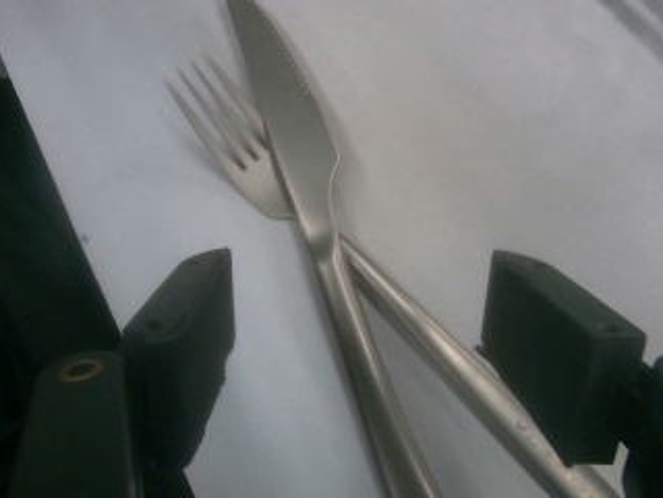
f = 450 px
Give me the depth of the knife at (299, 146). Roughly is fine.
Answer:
16 cm
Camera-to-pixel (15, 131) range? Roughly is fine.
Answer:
24 cm
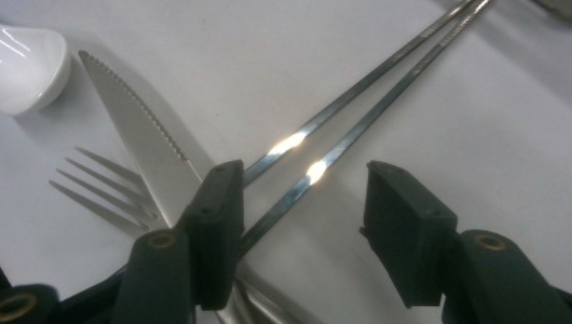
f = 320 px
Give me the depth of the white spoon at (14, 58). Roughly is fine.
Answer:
15 cm
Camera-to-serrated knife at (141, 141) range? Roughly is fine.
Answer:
13 cm
